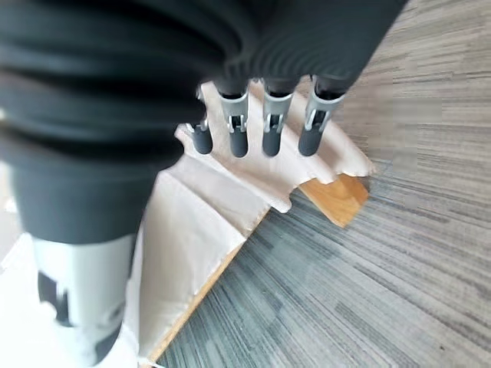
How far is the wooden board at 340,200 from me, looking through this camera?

63.4 centimeters

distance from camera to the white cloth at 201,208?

48.3 centimeters

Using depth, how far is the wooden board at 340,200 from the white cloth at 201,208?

37.5 centimeters

